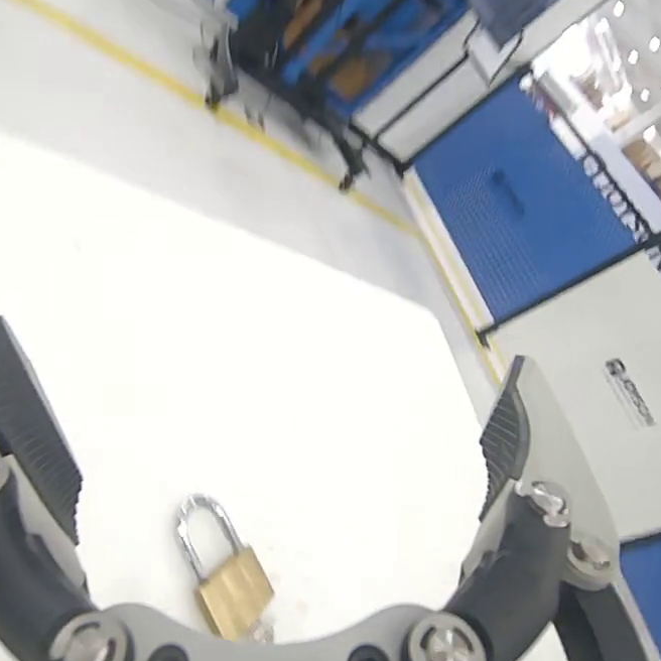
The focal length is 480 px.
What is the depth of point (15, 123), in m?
1.250
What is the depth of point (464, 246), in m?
3.519
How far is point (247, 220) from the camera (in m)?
1.868
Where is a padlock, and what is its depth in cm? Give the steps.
Location: (236, 591)
Edge pixels: (196, 577), (257, 558)
Size in the image = √((257 − 196)² + (577 − 558)²) = 64 px
Real size ≈ 3.8 cm
Depth = focal length × real size ÷ size in the image = 480 × 3.8 ÷ 64 = 28.5 cm
